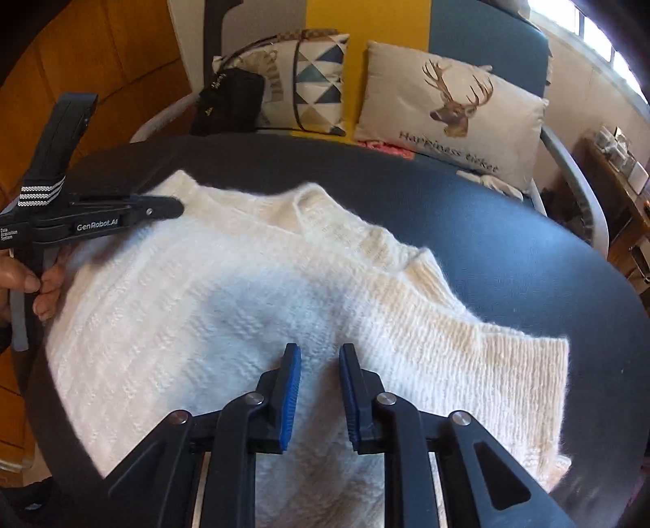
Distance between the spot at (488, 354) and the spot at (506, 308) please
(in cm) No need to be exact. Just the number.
5
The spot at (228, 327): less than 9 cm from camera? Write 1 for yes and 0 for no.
0
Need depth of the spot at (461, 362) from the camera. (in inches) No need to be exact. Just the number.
5
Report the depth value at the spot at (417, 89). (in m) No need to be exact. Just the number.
0.44
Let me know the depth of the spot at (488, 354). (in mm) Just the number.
132
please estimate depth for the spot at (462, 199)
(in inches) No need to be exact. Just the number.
9
